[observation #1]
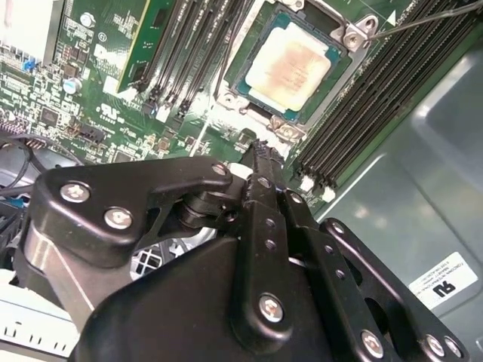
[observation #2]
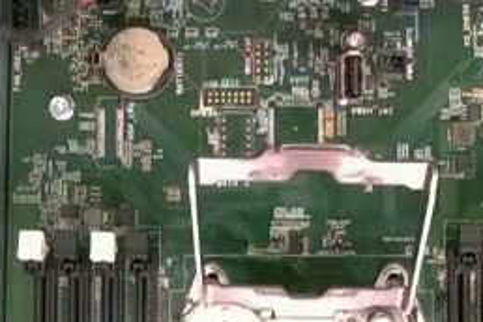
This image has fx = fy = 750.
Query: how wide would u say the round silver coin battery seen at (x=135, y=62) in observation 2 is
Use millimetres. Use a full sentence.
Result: Measured across, the round silver coin battery seen at (x=135, y=62) in observation 2 comes to 22 millimeters.
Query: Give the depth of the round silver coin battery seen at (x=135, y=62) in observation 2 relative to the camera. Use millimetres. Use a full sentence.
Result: Judging by eye, the round silver coin battery seen at (x=135, y=62) in observation 2 is 224 millimeters from the camera.
